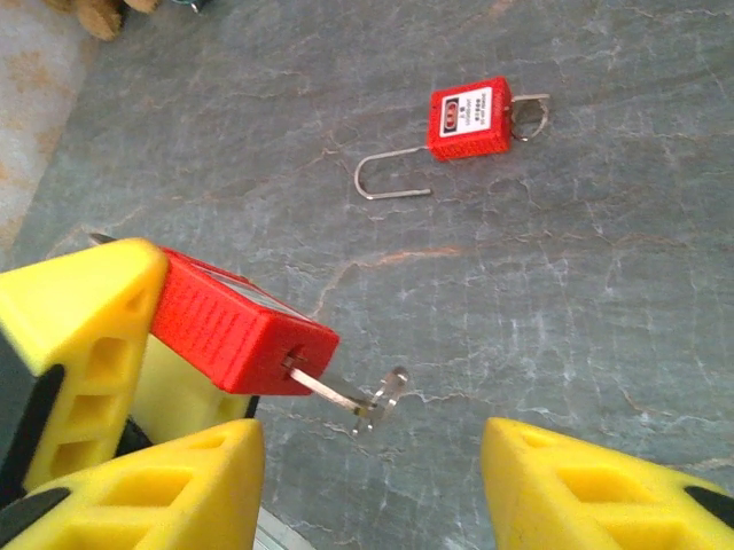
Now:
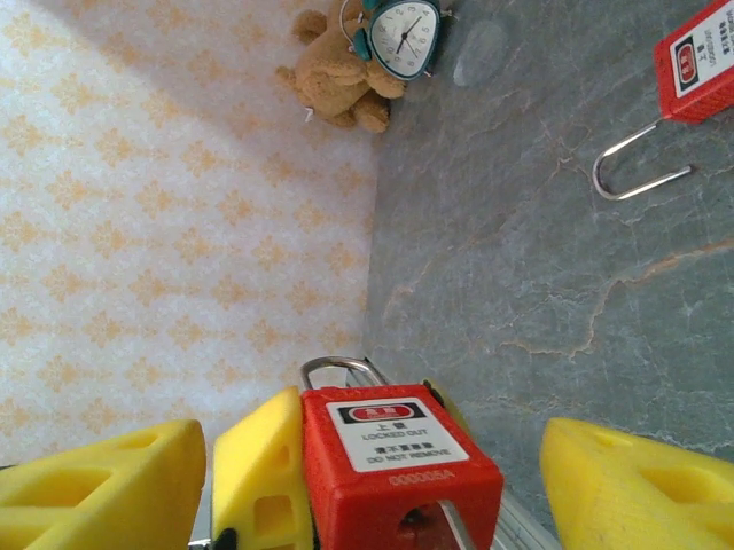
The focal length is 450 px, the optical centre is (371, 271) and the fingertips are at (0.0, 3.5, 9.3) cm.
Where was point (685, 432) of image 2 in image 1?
[381, 386]
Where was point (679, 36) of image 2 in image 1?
[450, 94]
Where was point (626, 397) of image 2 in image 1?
[340, 359]
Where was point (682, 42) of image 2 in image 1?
[451, 99]
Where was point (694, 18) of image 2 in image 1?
[461, 87]
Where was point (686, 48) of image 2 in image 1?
[453, 105]
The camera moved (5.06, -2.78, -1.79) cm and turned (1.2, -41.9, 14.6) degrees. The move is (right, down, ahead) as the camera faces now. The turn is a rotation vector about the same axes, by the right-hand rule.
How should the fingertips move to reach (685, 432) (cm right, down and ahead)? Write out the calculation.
Match in image 1: (381, 386)
Lens distortion: small
Without the rotation = (381, 386) rotated by (-1.2, 41.9, -14.6) degrees = (842, 381)
Parallax in x = 842 - 685 = 157 px
Pixels from centre = 842 - 371 = 471 px
Depth = (focal length * move right - pixels from centre * move ahead) / parallax = (450 * 5.06 - 471 * (-1.79)) / 157 = (2277 - (-843.09)) / 157 = 3120.09 / 157 = 19.9 cm
Right of the camera: about 14.1 cm
Down from the camera: about 7.2 cm
Offset = (right, down, depth) - fingertips = (14.1, 7.2, 19.9) - (0.0, 3.5, 9.3) = (14.1, 3.7, 10.6) cm
Is that point where the fingertips would close? no
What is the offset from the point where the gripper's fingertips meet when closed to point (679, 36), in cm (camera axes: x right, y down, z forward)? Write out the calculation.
Match in image 1: (450, 94)
Lens distortion: small
Without the rotation = (450, 94) rotated by (-1.2, 41.9, -14.6) degrees = (840, -59)
Parallax in x = 840 - 679 = 161 px
Pixels from centre = 840 - 371 = 469 px
Depth = (focal length * move right - pixels from centre * move ahead) / parallax = (450 * 5.06 - 469 * (-1.79)) / 161 = (2277 - (-839.51)) / 161 = 3116.51 / 161 = 19.4 cm
Right of the camera: about 13.4 cm
Down from the camera: about -10.3 cm
Offset = (right, down, depth) - fingertips = (13.4, -10.3, 19.4) - (0.0, 3.5, 9.3) = (13.4, -13.8, 10.1) cm
Is that point where the fingertips would close? no
